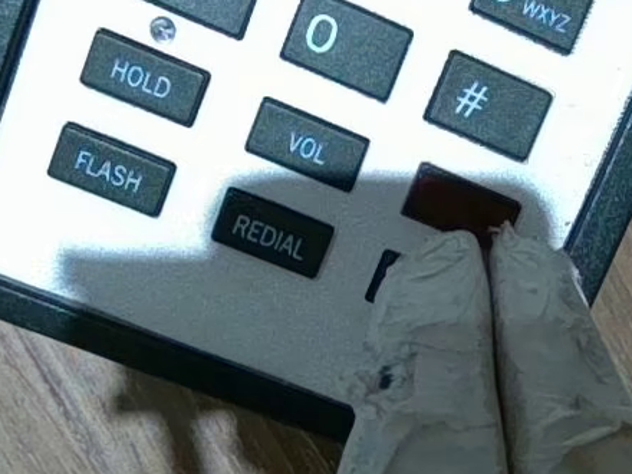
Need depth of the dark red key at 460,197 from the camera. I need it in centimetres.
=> 12.3 centimetres, roughly.
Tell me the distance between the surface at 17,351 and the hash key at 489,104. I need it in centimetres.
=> Roughly 8.6 centimetres.
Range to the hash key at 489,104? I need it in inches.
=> Somewhere near 4.8 inches.
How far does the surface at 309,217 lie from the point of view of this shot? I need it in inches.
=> About 4.8 inches.
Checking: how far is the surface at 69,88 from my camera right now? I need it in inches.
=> That's 4.8 inches.
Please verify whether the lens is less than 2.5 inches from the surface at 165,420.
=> no
